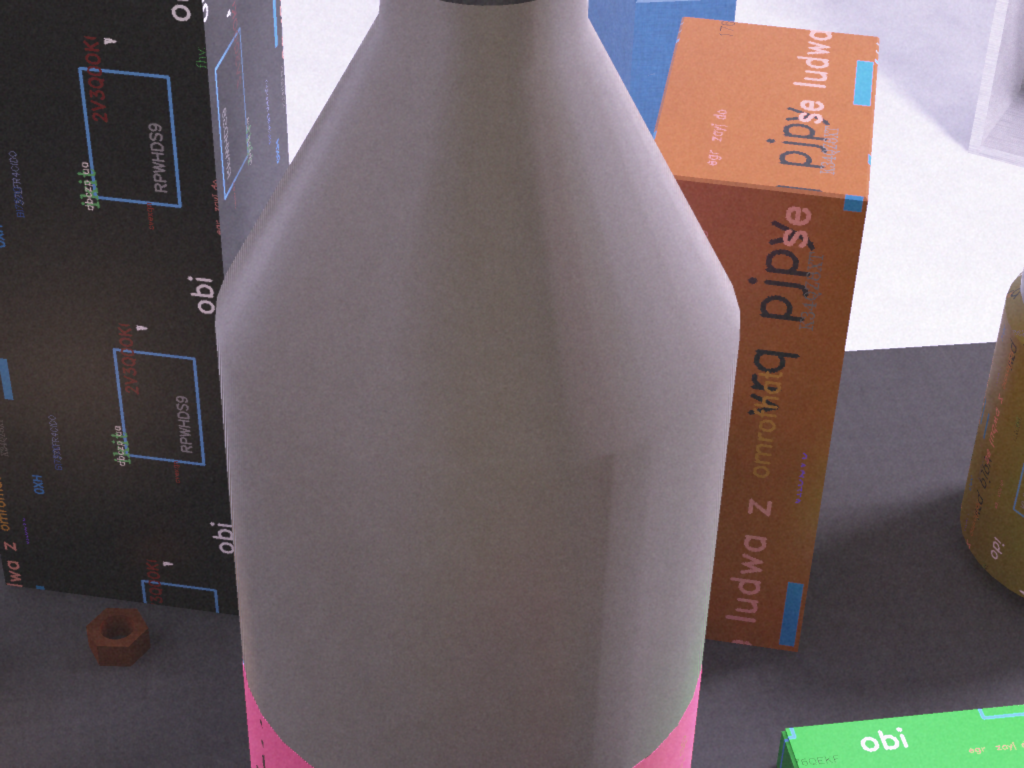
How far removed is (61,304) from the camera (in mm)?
539

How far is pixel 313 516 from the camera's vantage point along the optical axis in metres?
0.313

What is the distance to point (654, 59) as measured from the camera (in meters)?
2.290

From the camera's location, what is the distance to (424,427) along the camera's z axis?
29.6cm

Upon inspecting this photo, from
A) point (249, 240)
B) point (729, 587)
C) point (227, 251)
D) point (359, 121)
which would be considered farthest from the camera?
point (729, 587)

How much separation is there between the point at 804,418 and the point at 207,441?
168 mm

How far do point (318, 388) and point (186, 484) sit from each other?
279 mm

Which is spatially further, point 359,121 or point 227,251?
point 227,251

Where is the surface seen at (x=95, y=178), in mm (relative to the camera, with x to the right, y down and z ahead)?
(-108, -53, 512)

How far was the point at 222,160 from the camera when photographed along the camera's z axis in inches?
20.08

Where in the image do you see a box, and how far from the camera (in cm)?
(792,273), 51.4 cm

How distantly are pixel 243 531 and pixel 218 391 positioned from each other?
216mm

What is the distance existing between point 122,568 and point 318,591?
288 mm

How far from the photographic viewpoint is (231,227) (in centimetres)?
52.6

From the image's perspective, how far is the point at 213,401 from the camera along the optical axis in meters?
0.551

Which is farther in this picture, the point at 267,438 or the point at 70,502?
the point at 70,502

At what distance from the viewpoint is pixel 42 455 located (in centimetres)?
57.4

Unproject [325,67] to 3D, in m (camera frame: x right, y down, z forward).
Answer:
(-0.244, -0.415, 2.586)
